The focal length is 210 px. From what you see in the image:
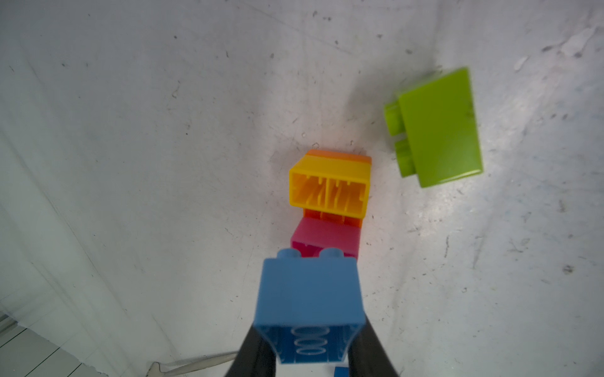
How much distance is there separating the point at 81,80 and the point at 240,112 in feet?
0.342

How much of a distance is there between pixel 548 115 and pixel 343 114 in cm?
7.7

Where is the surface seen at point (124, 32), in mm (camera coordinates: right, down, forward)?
(-96, -75, 108)

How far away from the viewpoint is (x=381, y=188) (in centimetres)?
10.7

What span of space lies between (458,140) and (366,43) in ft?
0.166

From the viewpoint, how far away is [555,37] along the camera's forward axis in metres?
0.071

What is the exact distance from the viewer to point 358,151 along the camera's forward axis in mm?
103

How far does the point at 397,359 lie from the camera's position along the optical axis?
0.520 feet

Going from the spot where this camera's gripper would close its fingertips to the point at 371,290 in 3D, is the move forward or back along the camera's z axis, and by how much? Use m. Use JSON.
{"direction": "forward", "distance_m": 0.041}

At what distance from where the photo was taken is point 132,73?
11.6 cm

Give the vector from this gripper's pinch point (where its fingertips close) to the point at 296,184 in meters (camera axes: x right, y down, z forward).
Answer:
(-0.007, -0.053, 0.002)

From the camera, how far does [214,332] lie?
0.694 feet

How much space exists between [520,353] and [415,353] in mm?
60

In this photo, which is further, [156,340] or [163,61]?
[156,340]

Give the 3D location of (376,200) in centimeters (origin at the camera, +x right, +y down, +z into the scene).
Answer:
(3.3, 0.5, 11.1)

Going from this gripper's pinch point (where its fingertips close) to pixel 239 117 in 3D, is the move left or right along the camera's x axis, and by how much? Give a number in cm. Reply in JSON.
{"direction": "left", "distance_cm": 3.9}

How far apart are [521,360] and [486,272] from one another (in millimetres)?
72

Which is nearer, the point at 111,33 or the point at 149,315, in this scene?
the point at 111,33

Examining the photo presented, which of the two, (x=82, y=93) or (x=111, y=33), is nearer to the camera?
(x=111, y=33)

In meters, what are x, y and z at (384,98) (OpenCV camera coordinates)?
(0.031, -0.036, 0.091)

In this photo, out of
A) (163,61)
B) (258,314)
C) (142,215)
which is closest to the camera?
(258,314)

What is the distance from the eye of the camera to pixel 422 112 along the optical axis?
2.55 inches

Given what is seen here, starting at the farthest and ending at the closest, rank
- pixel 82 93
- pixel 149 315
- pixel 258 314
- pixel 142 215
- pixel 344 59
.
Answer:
1. pixel 149 315
2. pixel 142 215
3. pixel 82 93
4. pixel 344 59
5. pixel 258 314

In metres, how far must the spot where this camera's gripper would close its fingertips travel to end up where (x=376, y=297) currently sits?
0.061

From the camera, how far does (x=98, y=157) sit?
0.149 m

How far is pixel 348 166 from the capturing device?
95mm

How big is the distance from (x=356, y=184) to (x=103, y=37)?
0.150 meters
